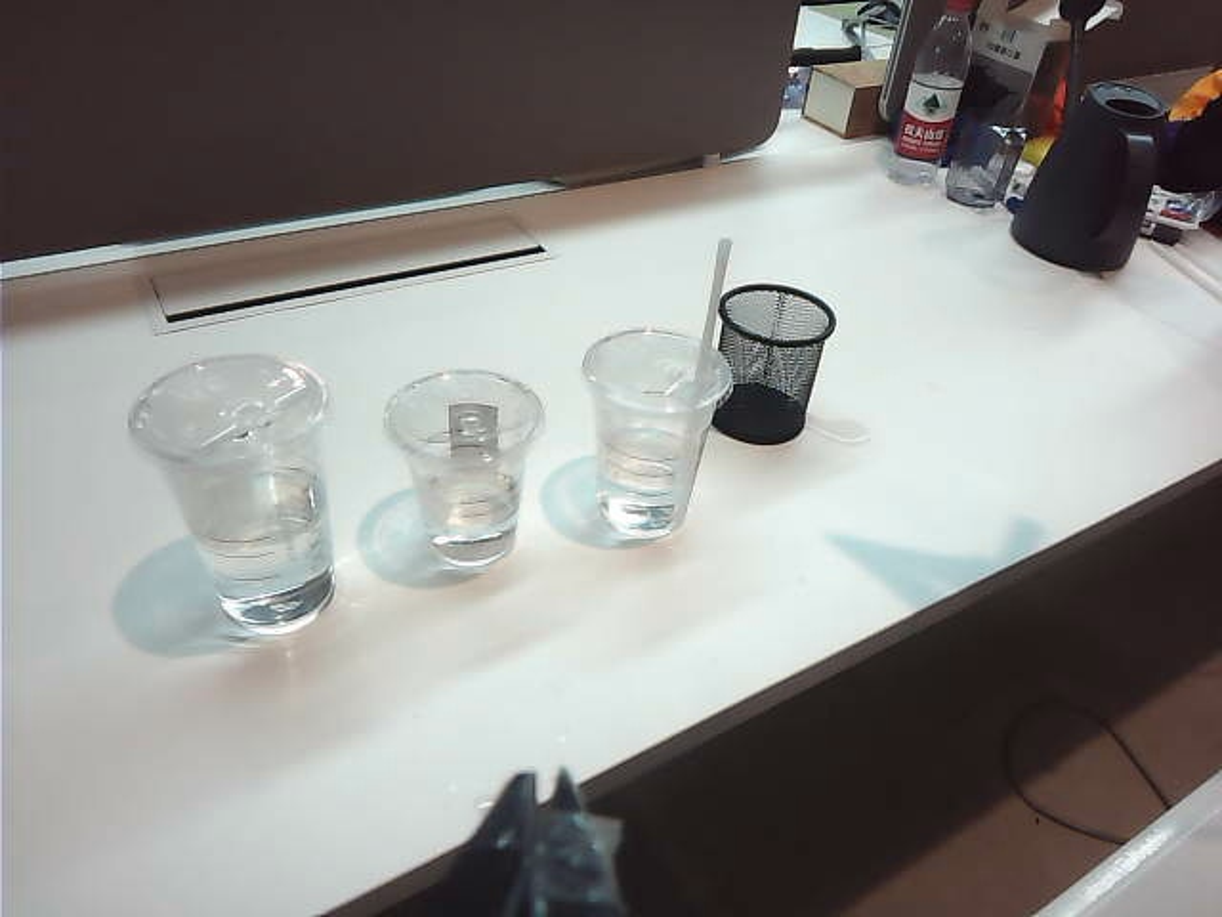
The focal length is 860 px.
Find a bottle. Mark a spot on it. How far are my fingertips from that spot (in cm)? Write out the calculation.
Where the fingertips would meet: at (542, 808), depth ≈ 9.5 cm
Bottle: at (940, 71), depth ≈ 108.1 cm
Ahead = object depth - fingertip depth = 108.1 - 9.5 = 98.6 cm
Right of the fingertips ≈ 39.7 cm
Down from the fingertips ≈ -52.0 cm
Straight-line distance = √(ahead² + right² + down²) = √(98.6² + 39.7² + (-52.0)²) = 118.3 cm
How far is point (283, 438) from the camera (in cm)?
44.5
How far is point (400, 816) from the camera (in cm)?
44.2
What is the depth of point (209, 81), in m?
0.80
